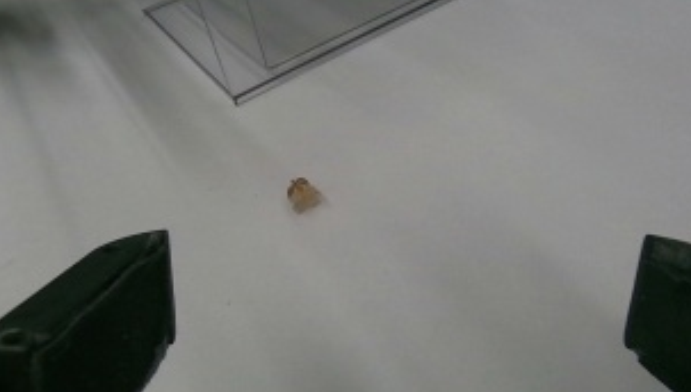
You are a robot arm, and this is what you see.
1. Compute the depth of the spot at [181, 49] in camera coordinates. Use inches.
12.8 in
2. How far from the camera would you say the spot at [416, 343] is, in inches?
6.4 in
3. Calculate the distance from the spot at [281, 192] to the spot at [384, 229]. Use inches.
2.0 in
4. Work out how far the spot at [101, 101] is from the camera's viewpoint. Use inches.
11.6 in
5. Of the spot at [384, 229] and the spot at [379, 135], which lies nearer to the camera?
The spot at [384, 229]
